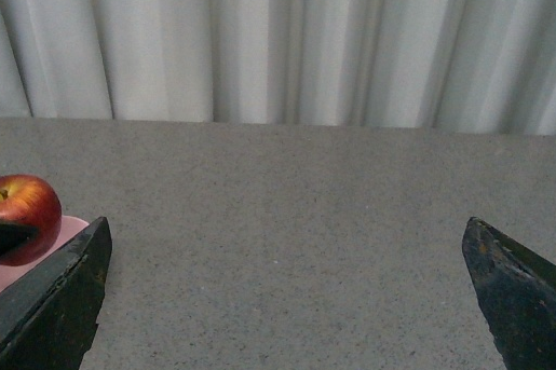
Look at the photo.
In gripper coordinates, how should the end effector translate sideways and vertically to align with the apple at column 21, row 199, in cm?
The gripper should go 19.3 cm left and 15.7 cm down.

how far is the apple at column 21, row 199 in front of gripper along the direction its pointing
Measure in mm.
About 203 mm, forward only.

